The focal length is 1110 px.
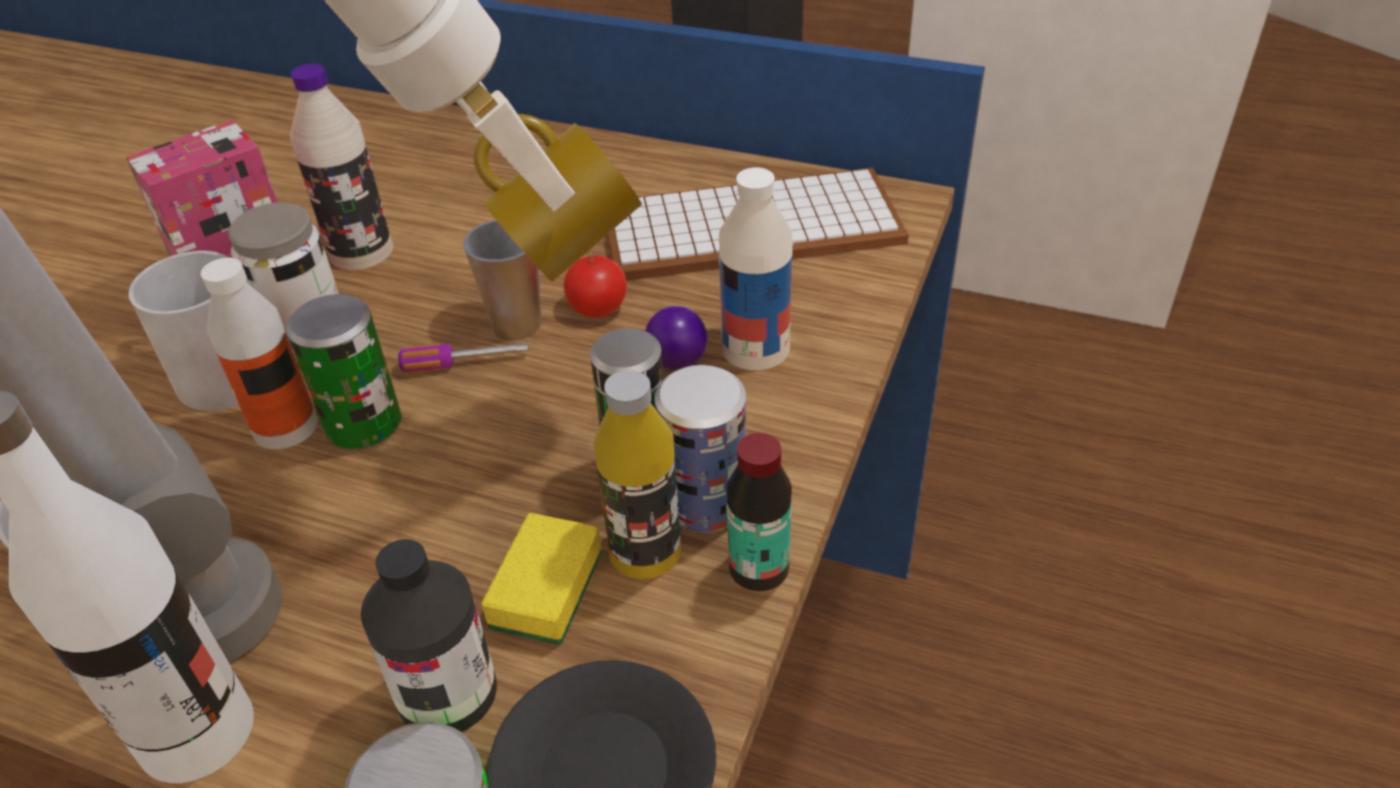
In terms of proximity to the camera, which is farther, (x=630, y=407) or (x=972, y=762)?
(x=972, y=762)

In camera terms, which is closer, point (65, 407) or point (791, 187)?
point (65, 407)

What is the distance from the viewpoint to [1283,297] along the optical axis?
215.1cm

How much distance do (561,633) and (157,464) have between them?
28.8 centimetres

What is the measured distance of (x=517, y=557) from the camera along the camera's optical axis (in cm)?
81.1

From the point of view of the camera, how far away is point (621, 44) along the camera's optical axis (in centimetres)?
124.9

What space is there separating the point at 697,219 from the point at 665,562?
1.455ft

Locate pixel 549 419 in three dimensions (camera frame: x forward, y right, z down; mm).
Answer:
(961, -131, 22)

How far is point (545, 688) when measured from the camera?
74.7 cm

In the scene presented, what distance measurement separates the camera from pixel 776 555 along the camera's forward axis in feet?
2.611

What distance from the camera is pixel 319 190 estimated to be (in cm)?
106.9

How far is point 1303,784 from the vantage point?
143.0 cm

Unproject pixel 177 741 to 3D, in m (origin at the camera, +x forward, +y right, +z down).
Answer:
(0.695, -0.328, 0.218)

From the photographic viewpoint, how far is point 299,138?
1038 millimetres

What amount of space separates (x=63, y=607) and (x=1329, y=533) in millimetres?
1744

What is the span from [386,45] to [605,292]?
39.5cm

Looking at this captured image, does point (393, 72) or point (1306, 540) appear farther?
point (1306, 540)

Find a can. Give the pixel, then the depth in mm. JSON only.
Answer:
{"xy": [345, 370], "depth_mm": 880}
